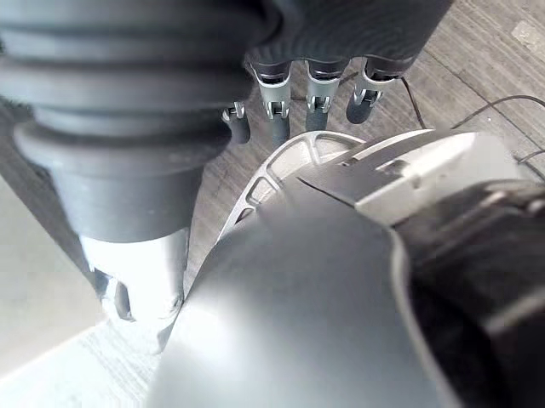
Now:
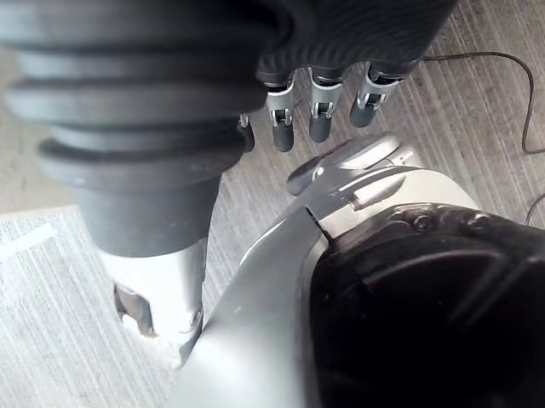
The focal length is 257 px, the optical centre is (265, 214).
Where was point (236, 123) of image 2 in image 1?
on the gripper
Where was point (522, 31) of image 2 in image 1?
hidden
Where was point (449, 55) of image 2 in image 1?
hidden
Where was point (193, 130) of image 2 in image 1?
on the gripper
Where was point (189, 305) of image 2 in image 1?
on the gripper
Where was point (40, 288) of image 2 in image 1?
out of view
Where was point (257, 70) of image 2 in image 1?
on the gripper
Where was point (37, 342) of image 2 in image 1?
out of view
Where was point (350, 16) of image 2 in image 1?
on the gripper
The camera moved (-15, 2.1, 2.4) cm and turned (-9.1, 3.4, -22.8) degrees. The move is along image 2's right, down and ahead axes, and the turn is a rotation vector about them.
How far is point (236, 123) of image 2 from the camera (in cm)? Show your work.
In image 1: it moves with the camera, so can't triangulate
Depth by eye ≈ 6.6 cm
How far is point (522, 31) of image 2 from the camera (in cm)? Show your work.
In image 1: hidden, so can't triangulate
Depth by eye ≈ 49.4 cm
